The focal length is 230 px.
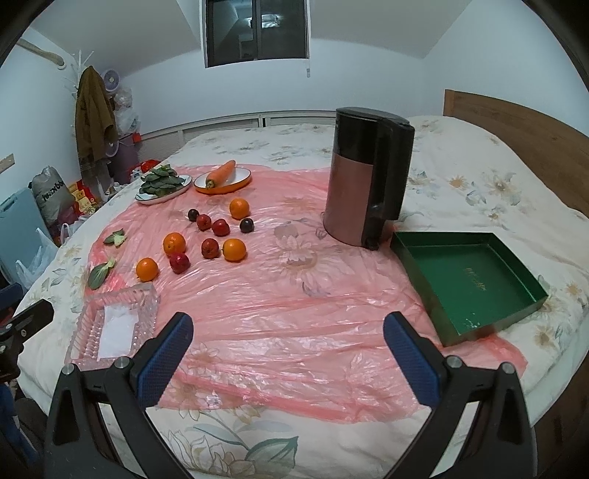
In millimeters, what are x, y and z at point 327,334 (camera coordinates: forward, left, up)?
(234, -43, -95)

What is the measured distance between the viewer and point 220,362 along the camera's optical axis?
0.678 feet

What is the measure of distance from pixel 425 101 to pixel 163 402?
8.502 ft

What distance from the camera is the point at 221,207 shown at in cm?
50.3

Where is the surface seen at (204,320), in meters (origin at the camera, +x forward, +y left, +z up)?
(0.256, 0.103, -0.089)

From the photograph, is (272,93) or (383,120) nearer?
(383,120)

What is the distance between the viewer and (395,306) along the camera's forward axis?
0.838ft

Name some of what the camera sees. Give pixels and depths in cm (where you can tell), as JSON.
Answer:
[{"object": "copper-and-black kettle", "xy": [368, 177], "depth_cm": 33.1}, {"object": "flowered bed quilt", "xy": [479, 177]}, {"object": "pink plastic sheet", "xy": [295, 313], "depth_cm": 26.1}, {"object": "green rectangular box lid", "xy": [468, 280], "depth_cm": 29.4}]

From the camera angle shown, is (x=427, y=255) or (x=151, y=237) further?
(x=151, y=237)

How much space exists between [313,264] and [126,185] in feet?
6.48

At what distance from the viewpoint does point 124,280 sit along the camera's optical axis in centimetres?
32.0

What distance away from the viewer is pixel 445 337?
20.3 centimetres

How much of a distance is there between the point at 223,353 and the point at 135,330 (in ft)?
0.41

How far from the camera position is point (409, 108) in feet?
5.43

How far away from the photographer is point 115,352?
217 mm

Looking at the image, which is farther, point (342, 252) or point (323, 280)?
point (342, 252)

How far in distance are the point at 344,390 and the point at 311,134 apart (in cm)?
123.7

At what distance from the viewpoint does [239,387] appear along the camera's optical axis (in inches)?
7.31
